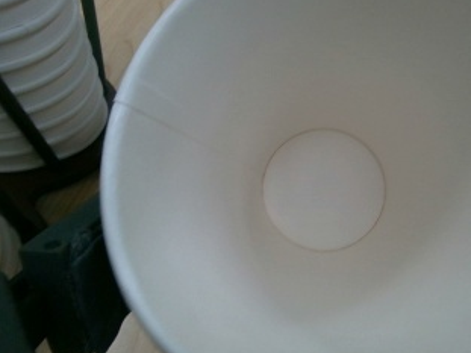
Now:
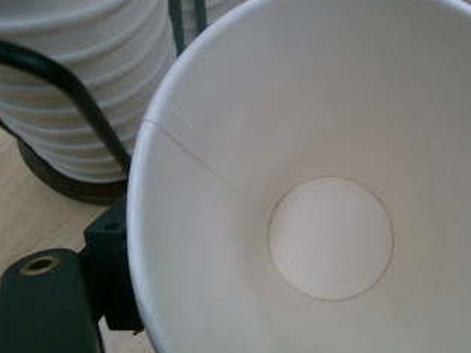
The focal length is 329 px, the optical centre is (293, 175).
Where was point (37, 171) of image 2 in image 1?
out of view
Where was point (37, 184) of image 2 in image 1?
out of view
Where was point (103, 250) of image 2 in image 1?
on the gripper
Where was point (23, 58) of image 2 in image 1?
out of view
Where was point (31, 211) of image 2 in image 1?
out of view
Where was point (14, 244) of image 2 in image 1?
out of view
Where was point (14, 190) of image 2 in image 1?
out of view
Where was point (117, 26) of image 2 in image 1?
out of view
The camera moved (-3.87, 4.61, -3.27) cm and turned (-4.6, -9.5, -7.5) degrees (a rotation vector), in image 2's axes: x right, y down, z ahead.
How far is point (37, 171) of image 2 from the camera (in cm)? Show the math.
In image 1: out of view, so can't triangulate
Estimated depth ≈ 19.0 cm
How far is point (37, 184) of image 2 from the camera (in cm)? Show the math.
In image 1: out of view, so can't triangulate
Estimated depth ≈ 19.5 cm
